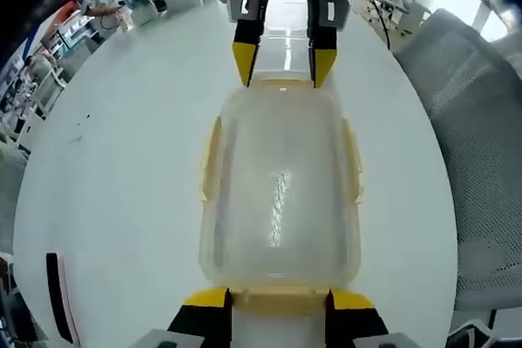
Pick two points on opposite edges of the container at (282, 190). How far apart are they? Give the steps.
Actual size: about 14.0 cm
Edge pixels: (202, 183), (360, 187)
Size in the image = sqrt((360 - 202)^2 + (187 - 183)^2) = 158 px
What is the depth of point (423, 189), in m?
0.169
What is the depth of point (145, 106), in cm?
20.6
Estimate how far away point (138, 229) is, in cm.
15.7
